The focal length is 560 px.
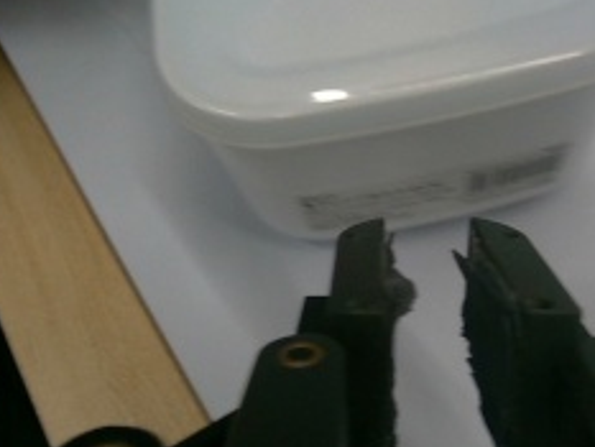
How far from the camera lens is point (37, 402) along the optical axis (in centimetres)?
18.1

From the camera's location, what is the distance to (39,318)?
195mm

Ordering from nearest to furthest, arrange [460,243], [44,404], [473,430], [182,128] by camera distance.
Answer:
1. [473,430]
2. [460,243]
3. [44,404]
4. [182,128]

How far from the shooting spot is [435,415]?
0.452 ft

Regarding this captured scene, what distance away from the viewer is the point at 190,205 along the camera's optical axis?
0.187 m

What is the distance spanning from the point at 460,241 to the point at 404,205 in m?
0.023

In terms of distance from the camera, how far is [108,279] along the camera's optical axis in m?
0.194

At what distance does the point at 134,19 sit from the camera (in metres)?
0.239

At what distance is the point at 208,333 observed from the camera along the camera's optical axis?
0.539ft

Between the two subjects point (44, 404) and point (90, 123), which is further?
point (90, 123)

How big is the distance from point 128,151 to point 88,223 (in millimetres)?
29

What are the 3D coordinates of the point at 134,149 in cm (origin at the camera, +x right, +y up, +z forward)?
(-5.6, 2.6, 20.5)

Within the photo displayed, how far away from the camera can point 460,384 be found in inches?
5.49

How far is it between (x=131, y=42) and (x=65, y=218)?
0.075 m

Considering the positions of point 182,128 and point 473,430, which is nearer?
point 473,430

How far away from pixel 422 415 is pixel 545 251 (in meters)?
0.058

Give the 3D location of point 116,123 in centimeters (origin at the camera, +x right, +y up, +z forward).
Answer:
(-6.4, 3.6, 21.3)

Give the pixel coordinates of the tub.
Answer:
[402, 42]
